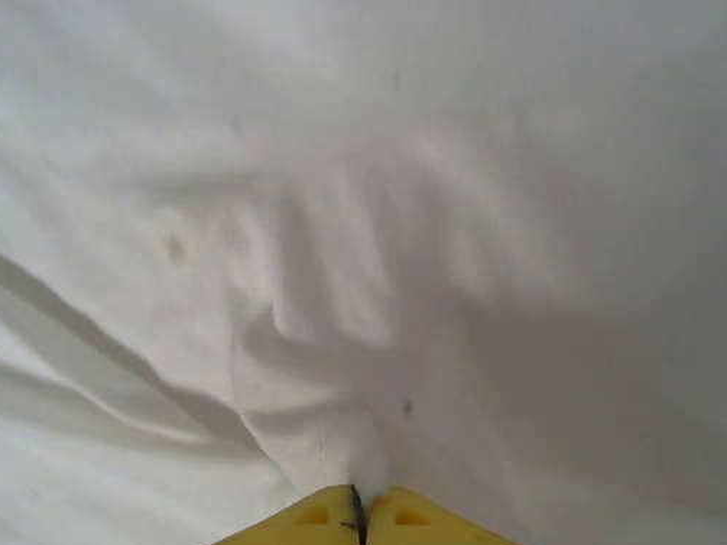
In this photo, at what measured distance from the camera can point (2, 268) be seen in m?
0.18

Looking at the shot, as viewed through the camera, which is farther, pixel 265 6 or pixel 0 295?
pixel 0 295

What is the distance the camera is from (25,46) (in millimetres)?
167

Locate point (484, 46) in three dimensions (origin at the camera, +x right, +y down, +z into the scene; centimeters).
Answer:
(2.6, -4.8, 12.5)

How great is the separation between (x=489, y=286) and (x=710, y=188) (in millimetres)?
48

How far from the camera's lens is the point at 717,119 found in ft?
0.37

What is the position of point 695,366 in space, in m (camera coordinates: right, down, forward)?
(0.071, 0.020, 0.119)

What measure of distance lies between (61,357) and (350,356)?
0.331 ft

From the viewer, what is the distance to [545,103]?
0.12 metres

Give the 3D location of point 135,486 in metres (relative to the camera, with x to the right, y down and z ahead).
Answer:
(-0.073, 0.069, 0.177)

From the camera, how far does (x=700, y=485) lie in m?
0.12

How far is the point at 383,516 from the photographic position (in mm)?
78

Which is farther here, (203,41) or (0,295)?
(0,295)

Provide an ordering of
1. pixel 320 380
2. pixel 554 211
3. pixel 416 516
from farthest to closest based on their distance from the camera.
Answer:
pixel 320 380
pixel 554 211
pixel 416 516

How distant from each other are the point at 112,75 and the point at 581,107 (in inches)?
4.82

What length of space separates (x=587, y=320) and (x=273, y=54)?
97mm

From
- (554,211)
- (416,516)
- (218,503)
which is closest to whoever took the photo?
(416,516)

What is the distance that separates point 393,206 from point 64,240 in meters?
0.10

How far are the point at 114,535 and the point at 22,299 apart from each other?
8.4 cm

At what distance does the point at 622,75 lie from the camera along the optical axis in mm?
117

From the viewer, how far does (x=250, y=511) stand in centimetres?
16.2

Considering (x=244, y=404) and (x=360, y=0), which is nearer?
(x=360, y=0)

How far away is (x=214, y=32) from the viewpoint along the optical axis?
0.479 ft
